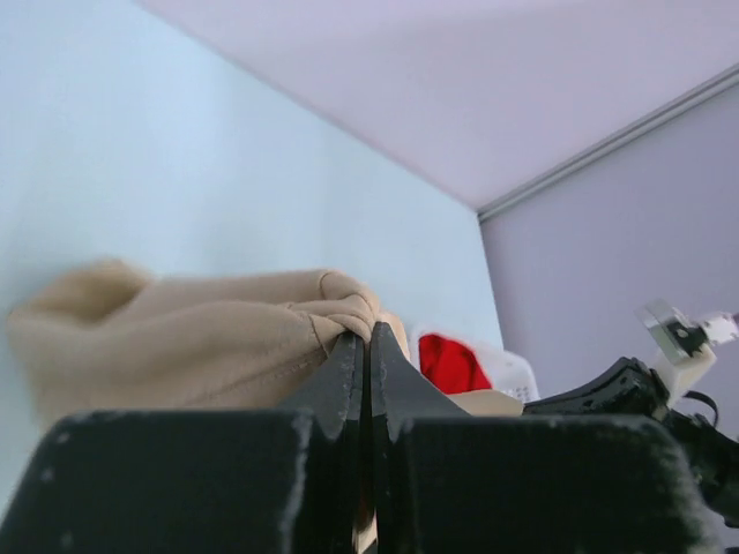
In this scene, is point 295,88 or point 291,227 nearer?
point 291,227

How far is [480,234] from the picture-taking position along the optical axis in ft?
3.684

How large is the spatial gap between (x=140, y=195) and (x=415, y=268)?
0.502m

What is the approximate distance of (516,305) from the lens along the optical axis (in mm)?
1067

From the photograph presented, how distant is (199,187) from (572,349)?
31.33 inches

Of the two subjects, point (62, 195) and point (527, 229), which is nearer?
point (62, 195)

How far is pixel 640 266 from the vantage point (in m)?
0.891

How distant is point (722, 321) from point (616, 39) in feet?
2.092

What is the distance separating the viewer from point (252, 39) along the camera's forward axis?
2.393 ft

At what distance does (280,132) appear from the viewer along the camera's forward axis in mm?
752

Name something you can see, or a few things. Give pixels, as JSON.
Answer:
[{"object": "cloth", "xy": [196, 347]}]

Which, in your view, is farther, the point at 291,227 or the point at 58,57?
the point at 291,227

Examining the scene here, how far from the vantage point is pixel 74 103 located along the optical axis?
52.5 centimetres

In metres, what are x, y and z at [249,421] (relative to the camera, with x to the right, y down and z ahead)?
(-0.009, 0.011, 0.034)

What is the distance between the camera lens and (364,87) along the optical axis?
824 millimetres

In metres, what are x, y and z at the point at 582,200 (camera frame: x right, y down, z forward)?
(0.484, -0.159, 1.016)

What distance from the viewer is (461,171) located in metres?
1.053

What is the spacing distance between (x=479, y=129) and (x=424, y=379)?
3.030 feet
